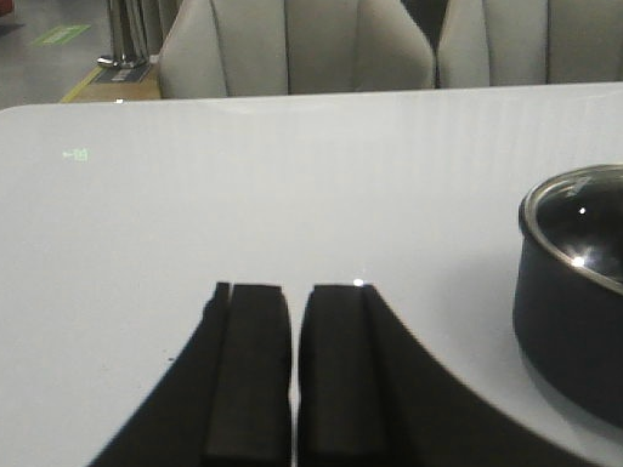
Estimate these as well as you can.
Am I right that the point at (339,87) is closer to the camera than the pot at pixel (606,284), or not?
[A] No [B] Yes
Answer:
[A] No
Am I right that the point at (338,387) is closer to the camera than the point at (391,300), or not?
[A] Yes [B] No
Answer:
[A] Yes
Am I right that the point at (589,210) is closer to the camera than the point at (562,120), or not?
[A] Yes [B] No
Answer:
[A] Yes
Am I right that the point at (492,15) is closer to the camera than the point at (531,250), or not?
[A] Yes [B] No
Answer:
[B] No
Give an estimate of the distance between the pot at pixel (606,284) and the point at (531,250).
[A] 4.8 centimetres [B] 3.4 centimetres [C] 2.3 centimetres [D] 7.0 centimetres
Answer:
[A] 4.8 centimetres
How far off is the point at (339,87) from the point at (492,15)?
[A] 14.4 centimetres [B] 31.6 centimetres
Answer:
[B] 31.6 centimetres
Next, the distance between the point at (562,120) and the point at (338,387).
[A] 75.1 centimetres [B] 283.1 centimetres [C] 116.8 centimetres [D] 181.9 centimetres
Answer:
[A] 75.1 centimetres
